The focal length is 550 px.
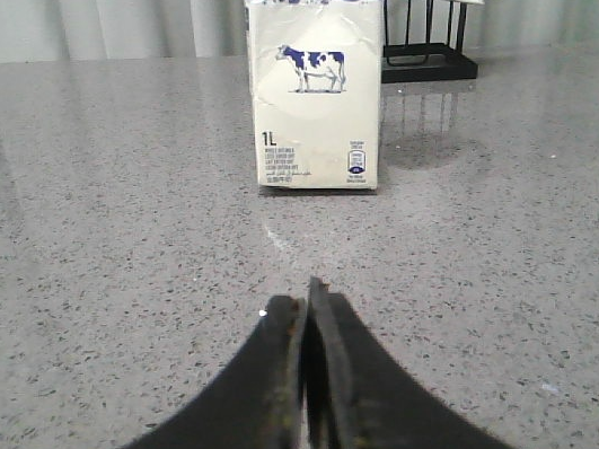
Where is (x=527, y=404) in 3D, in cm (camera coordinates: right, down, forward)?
(7.8, 6.2, 19.3)

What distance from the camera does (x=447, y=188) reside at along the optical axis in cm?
34.6

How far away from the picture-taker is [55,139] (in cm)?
46.1

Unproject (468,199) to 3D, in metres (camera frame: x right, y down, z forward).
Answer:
(0.102, -0.015, 0.332)

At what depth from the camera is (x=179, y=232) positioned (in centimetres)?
31.0

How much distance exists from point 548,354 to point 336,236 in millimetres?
122

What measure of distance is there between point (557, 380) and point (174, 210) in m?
0.225

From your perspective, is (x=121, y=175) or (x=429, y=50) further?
(x=429, y=50)

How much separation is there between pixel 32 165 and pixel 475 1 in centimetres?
41.4

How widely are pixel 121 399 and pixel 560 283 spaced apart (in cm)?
19.3

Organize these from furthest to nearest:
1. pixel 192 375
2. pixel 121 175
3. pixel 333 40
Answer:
pixel 121 175 > pixel 333 40 > pixel 192 375

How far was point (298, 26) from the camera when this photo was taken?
30.1cm

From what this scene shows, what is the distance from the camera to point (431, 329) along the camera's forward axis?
0.228 metres

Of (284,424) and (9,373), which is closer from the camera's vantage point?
(284,424)

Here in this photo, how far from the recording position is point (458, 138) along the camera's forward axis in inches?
16.84

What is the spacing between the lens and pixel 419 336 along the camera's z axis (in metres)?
0.225

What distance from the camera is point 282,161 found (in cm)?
33.3

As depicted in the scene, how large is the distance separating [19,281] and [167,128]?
0.764ft

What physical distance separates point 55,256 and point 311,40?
0.590 feet

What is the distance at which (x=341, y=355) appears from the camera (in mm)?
90

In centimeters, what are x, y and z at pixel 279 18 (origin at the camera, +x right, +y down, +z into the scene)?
(-1.1, -11.3, 30.0)

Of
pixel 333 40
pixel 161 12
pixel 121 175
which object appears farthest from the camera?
pixel 161 12

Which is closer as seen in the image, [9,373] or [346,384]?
[346,384]
